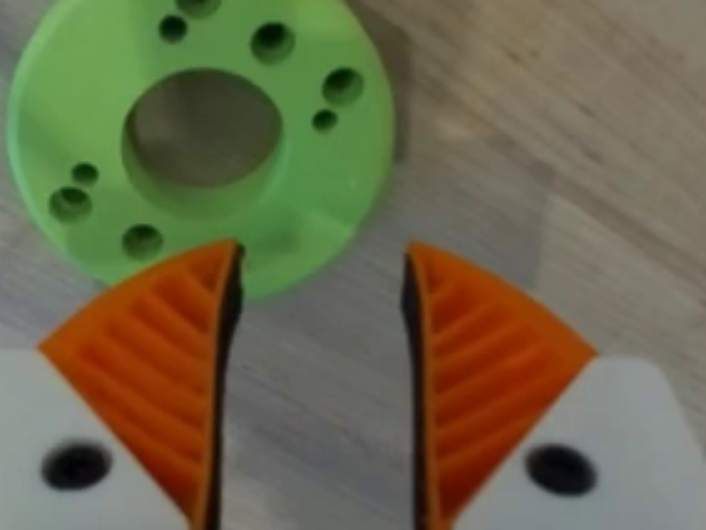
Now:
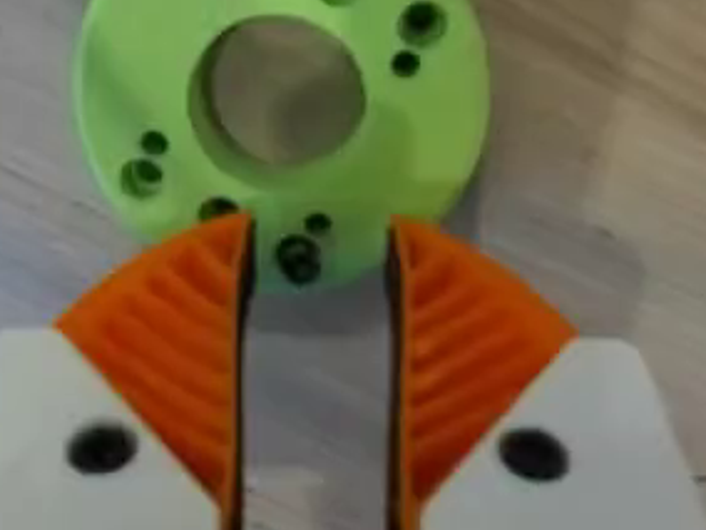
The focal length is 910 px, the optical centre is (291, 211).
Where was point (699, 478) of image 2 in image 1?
hidden
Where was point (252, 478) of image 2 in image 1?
hidden
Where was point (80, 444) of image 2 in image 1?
on the gripper
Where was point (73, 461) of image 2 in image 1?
on the gripper
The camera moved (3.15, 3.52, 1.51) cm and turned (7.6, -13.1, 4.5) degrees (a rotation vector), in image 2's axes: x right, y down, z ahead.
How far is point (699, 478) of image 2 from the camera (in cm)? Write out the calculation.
Match in image 1: hidden, so can't triangulate
Estimated depth ≈ 23.6 cm
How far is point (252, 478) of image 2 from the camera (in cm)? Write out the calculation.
Match in image 1: hidden, so can't triangulate
Estimated depth ≈ 24.7 cm
